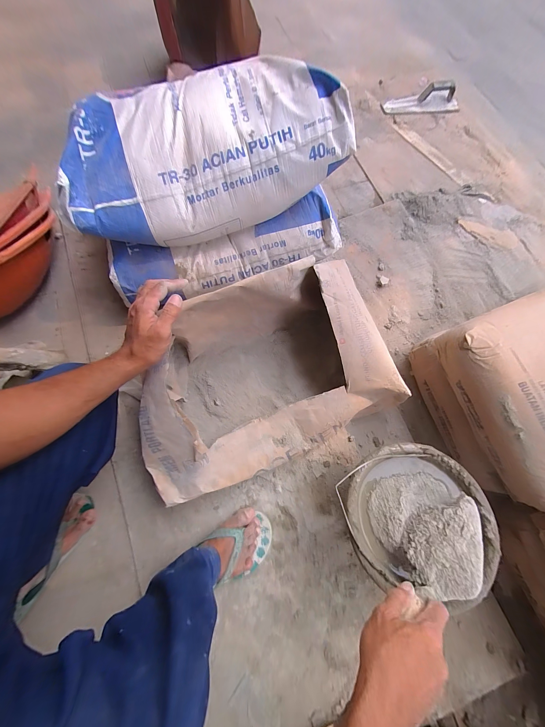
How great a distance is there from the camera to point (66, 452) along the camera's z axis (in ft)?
1.291

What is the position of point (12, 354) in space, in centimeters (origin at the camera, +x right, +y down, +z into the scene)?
(-55.1, -1.8, 54.9)

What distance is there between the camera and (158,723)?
0.183 metres

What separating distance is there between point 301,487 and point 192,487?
0.831ft

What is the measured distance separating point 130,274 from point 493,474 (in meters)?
0.888

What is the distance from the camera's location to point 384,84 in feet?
3.076

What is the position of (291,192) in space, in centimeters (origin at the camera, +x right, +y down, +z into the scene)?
(4.0, -36.3, 55.1)

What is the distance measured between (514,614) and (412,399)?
494 mm

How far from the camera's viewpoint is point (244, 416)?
25.33 inches

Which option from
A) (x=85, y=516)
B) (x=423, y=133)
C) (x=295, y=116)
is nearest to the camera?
(x=295, y=116)

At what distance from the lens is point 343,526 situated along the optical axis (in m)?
0.585

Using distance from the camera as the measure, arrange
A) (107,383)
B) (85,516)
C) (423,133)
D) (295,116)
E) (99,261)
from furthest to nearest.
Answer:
1. (423,133)
2. (99,261)
3. (85,516)
4. (295,116)
5. (107,383)

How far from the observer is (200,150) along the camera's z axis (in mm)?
491

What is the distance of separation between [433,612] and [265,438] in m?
0.363

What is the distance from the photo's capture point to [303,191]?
56.2cm

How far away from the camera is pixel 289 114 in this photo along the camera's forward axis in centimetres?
47.7

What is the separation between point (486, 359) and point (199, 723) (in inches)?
23.08

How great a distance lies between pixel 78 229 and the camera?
1.643ft

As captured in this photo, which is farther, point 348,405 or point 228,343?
point 228,343

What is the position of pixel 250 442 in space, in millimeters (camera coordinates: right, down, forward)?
(-49, 173, 568)

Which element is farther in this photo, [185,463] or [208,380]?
[208,380]

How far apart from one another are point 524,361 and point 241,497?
0.611 metres

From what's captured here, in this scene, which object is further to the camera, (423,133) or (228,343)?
(423,133)
